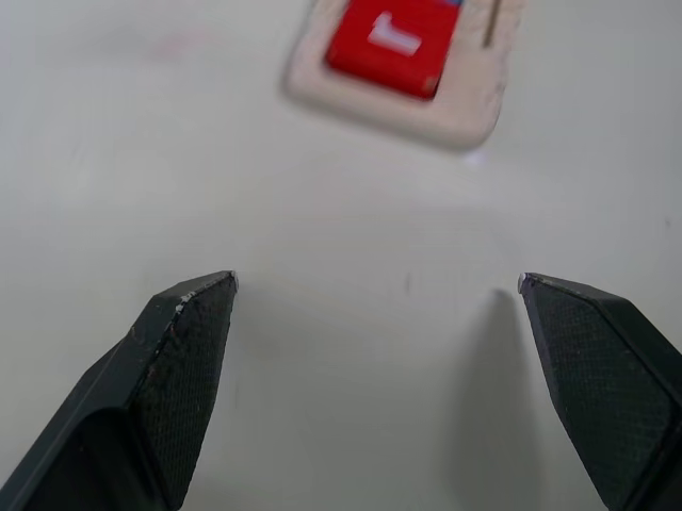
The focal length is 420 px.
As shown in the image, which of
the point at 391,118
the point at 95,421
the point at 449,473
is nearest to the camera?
the point at 95,421

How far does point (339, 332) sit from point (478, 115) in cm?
7.2

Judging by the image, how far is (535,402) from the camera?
0.322ft

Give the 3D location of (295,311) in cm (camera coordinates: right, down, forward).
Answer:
(-1.1, 1.4, 10.3)

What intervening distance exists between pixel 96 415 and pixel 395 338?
6.8cm

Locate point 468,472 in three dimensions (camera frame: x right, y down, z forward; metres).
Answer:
(0.029, 0.049, 0.093)

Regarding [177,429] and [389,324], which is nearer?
[177,429]

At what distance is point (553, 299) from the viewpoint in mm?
87

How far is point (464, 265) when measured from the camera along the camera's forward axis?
0.111 meters

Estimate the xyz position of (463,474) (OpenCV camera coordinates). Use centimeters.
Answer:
(2.8, 4.9, 9.3)

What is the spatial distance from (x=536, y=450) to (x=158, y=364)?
8.4 centimetres

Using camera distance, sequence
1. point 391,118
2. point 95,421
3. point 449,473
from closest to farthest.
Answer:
point 95,421 < point 449,473 < point 391,118

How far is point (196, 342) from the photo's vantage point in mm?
76

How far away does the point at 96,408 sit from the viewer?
0.055m

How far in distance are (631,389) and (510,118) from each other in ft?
0.271

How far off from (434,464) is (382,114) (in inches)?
3.56

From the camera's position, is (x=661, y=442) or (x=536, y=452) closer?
(x=661, y=442)

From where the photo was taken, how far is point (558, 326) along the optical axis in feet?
0.277

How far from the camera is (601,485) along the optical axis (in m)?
0.070

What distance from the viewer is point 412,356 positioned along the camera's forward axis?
0.104 m

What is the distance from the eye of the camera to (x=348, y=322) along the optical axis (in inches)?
4.11

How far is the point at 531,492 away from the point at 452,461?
0.71 inches
